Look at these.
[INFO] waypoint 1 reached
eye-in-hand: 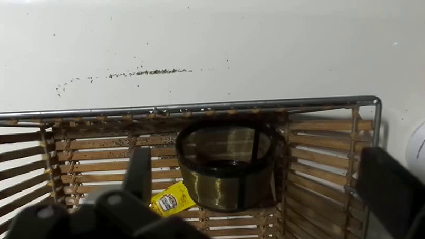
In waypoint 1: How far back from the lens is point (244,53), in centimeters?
31.6
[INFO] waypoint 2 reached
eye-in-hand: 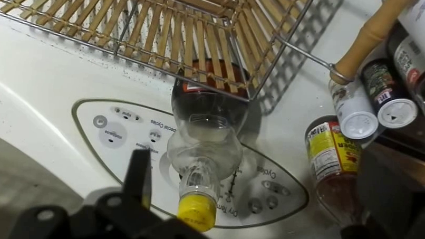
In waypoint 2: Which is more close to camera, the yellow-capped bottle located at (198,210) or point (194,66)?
yellow-capped bottle located at (198,210)
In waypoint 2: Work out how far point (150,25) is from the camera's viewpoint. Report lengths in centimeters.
46.3
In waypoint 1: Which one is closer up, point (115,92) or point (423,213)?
point (423,213)
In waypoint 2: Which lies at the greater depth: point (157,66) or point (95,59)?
point (95,59)
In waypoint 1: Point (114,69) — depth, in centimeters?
30.9
